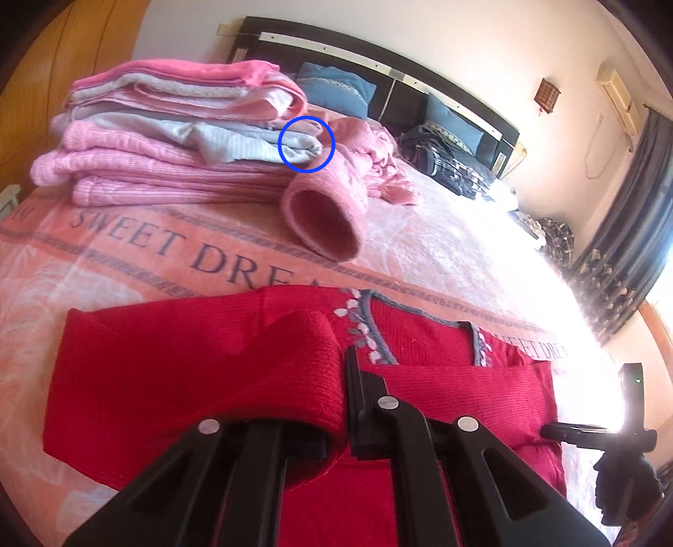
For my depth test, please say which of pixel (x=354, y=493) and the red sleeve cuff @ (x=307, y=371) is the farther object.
Farther: pixel (x=354, y=493)
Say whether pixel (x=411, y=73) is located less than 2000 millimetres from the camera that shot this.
yep
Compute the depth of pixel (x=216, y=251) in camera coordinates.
259 millimetres or so.
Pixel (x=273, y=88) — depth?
The camera is 249 millimetres from pixel (x=273, y=88).
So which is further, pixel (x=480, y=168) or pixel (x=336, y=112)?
Probably pixel (x=480, y=168).
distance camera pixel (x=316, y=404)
Around 70 millimetres.
